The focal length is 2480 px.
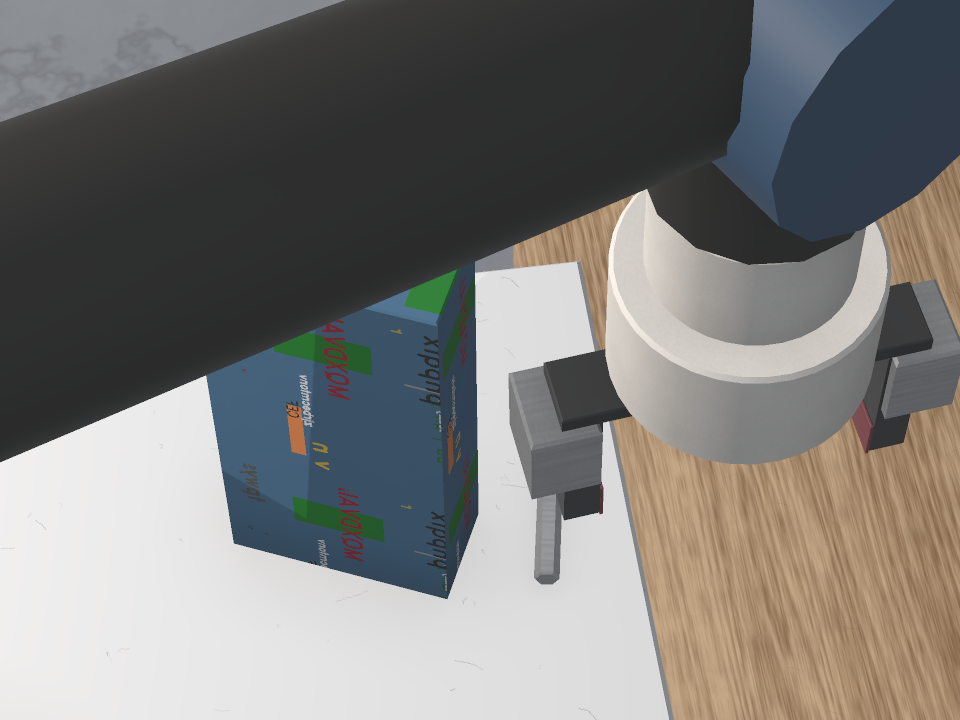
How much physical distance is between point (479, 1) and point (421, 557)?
0.431m

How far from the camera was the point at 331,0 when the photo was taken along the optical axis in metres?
1.269

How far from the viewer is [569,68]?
1.700ft

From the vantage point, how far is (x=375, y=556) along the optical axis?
0.933m

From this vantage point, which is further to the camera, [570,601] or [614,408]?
[570,601]

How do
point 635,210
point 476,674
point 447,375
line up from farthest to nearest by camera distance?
point 476,674 > point 447,375 > point 635,210

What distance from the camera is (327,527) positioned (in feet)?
3.041

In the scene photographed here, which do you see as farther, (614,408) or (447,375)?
(447,375)

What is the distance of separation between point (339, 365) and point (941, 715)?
121.0 centimetres

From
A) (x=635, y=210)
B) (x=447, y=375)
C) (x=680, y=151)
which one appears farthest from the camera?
(x=447, y=375)

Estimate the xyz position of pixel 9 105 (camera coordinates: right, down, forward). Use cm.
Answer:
(-24.6, -13.3, 129.9)

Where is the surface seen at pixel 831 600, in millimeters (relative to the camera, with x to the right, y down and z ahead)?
(284, 194, 2006)

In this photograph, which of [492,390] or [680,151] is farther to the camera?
[492,390]

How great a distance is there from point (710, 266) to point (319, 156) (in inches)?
6.82

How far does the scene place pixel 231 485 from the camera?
92.4 cm

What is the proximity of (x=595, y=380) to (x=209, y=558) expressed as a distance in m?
0.285

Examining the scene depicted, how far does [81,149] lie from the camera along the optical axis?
0.476m

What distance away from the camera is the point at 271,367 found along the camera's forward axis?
852 mm

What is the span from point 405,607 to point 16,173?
49.3 centimetres

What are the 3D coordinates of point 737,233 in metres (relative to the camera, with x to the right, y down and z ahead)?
(0.064, -0.031, 0.617)

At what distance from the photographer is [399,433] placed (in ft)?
2.825

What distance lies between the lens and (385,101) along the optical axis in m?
0.500

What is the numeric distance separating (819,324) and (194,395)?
396 mm
